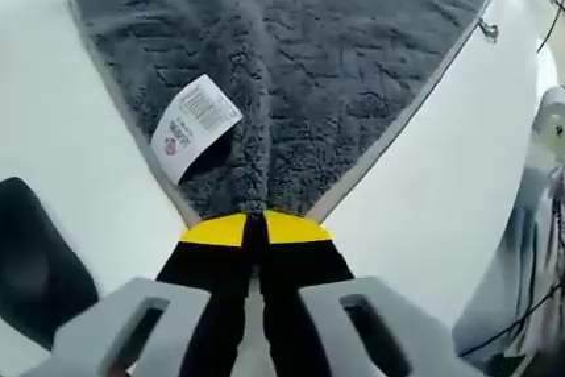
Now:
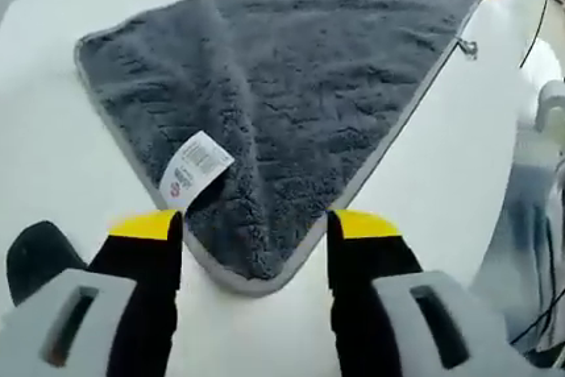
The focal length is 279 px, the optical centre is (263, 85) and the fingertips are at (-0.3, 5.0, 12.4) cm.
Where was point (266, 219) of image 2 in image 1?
[267, 193]
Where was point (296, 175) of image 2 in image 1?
[306, 139]
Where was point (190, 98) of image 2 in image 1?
[195, 35]
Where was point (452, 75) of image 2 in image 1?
[472, 55]
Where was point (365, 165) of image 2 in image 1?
[383, 136]
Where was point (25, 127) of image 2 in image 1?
[8, 64]
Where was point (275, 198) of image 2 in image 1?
[280, 164]
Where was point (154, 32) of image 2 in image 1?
out of view
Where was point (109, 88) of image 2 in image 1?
[102, 23]
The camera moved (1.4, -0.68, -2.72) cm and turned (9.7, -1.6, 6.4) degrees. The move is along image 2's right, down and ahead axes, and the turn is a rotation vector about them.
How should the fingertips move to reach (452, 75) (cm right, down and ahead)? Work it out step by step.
In image 1: (472, 55)
Lens distortion: too large to triangulate
Estimated depth ~ 24.0 cm
Right of the camera ~ 19.6 cm
Down from the camera ~ -1.0 cm
Offset = (right, down, depth) - fingertips = (19.6, -1.0, 24.0) - (-0.3, 5.0, 12.4) = (19.9, -6.0, 11.6) cm
Between the fingers? no
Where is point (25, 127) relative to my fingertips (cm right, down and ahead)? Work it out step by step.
In image 1: (8, 64)
Lens distortion: too large to triangulate
Estimated depth ~ 21.3 cm
Right of the camera ~ -25.3 cm
Down from the camera ~ 4.5 cm
Offset = (right, down, depth) - fingertips = (-25.3, 4.5, 21.3) - (-0.3, 5.0, 12.4) = (-25.0, -0.5, 8.9) cm
Between the fingers? no
